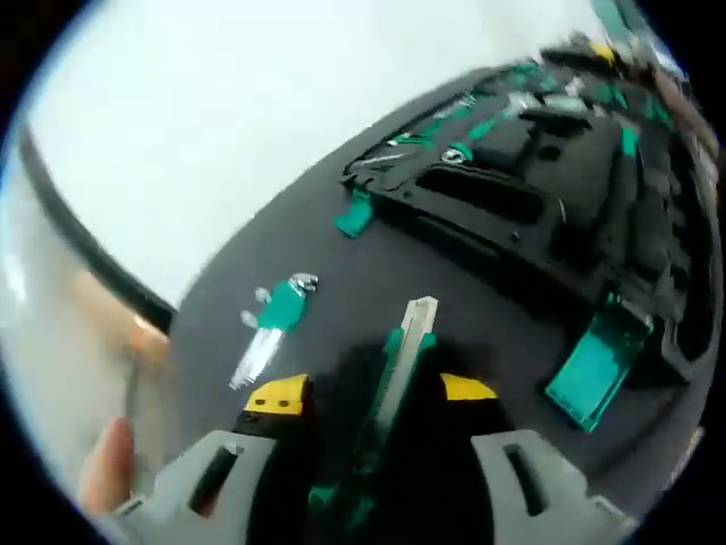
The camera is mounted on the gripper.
is the black mat at (340, 273) further away than 32 cm from cam
nope
is the green utility knife at (398, 360) further away than 20 cm from cam
nope
is the open black toolbox at (532, 193) further away than 7.5 cm from cam
yep
is the surface at (369, 321) further away than 7 cm from cam
yep
